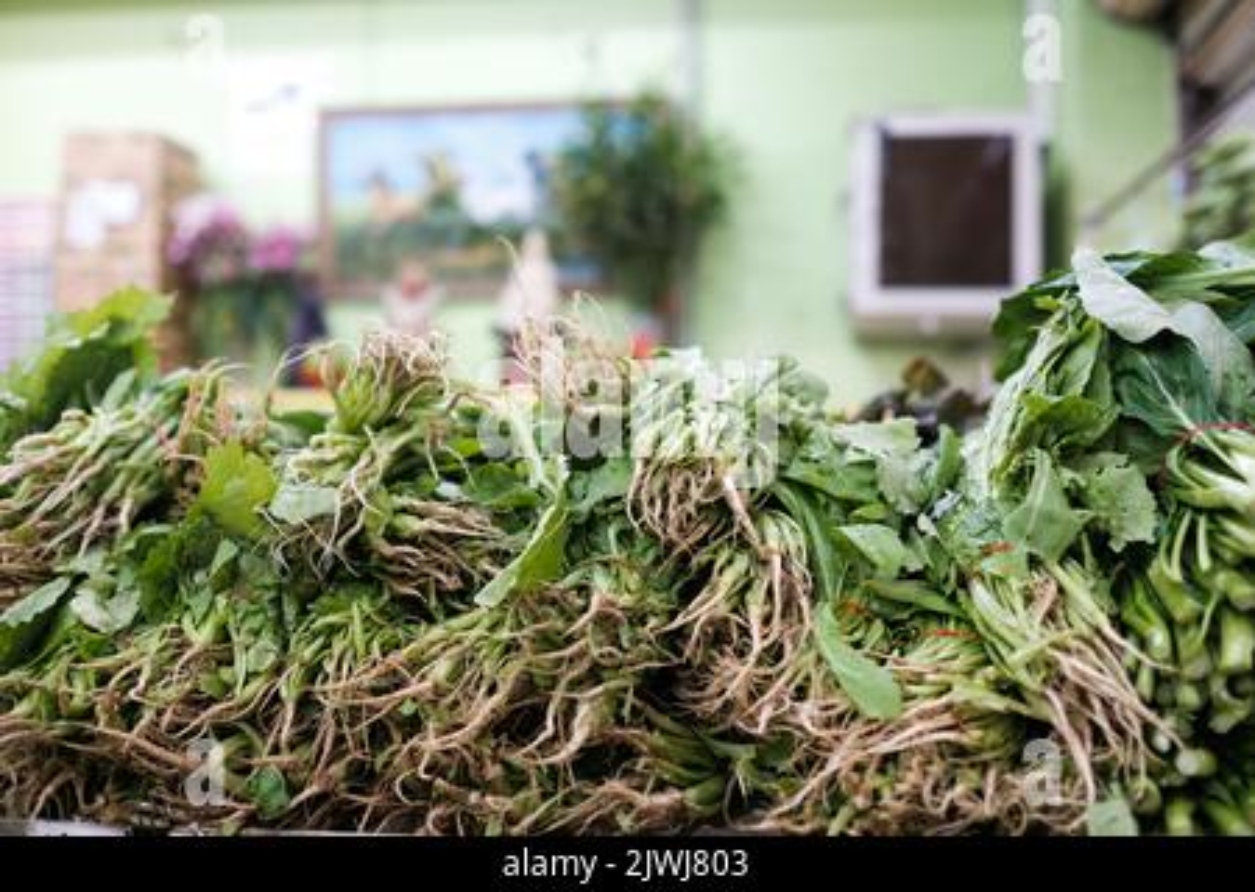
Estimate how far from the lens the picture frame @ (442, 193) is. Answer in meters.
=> 4.878
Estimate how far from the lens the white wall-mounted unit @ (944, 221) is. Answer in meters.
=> 4.472
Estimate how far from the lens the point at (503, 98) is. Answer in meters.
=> 4.913
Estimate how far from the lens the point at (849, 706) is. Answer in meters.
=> 2.036
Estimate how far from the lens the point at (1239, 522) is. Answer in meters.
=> 1.991
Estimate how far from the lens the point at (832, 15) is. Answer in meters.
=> 4.860
